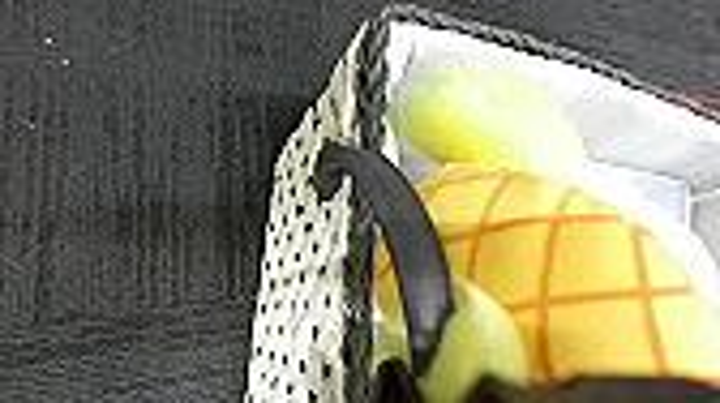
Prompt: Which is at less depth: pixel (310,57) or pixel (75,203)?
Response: pixel (75,203)

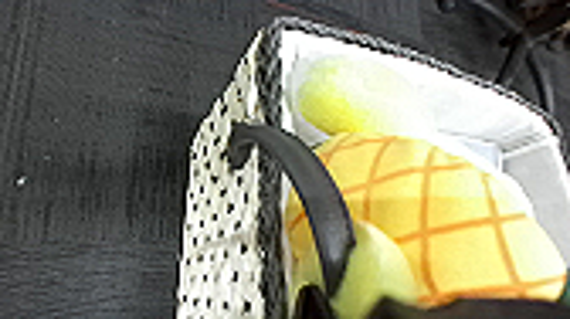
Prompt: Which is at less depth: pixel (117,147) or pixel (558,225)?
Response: pixel (558,225)

